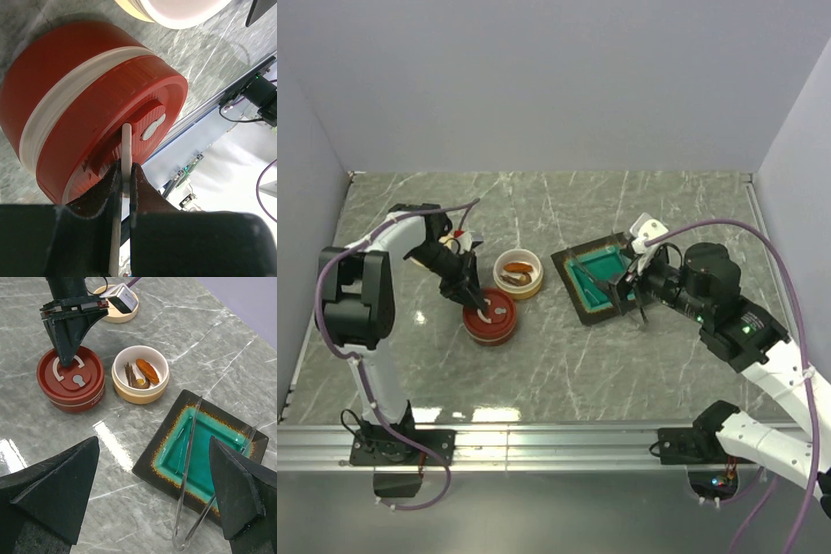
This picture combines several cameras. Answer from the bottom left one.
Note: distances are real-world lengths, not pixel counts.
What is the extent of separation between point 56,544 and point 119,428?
36.2cm

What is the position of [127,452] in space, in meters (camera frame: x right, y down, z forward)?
(-0.021, 0.070, 0.437)

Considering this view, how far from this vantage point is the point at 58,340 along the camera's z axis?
0.384 meters

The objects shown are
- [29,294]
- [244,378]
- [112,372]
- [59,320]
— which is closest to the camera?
[59,320]

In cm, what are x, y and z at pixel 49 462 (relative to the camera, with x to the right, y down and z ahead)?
(-3.8, 2.1, 10.3)

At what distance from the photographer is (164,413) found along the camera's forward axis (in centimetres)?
47.6

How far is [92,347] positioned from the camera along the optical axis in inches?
21.04

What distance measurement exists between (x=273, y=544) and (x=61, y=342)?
39.8cm

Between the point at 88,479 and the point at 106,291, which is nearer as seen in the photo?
the point at 88,479

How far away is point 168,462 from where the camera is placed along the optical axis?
42.0 centimetres

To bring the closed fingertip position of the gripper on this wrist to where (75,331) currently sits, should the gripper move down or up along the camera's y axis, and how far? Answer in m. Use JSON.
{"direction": "up", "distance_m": 0.160}

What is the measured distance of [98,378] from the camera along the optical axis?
42.7 centimetres

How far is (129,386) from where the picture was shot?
472mm

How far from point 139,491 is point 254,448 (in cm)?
24.1

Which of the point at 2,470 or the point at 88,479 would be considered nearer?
the point at 88,479

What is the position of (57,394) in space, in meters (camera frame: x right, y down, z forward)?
(-0.139, -0.036, 0.410)

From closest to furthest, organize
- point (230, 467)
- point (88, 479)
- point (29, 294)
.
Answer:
point (230, 467) → point (88, 479) → point (29, 294)

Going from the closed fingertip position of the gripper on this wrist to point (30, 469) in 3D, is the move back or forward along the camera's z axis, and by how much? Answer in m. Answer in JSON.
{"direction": "back", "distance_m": 0.052}

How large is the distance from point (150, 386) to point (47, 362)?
202 millimetres

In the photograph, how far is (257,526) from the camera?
0.232ft

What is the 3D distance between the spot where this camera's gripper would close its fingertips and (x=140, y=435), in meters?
0.304

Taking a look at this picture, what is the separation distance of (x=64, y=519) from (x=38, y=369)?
367 mm

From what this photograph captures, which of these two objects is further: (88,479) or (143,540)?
(143,540)

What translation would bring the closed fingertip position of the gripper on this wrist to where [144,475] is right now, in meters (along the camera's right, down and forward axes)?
(0.002, 0.086, 0.247)

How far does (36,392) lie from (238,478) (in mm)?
467

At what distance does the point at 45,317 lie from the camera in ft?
1.245

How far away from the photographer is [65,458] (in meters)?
0.108
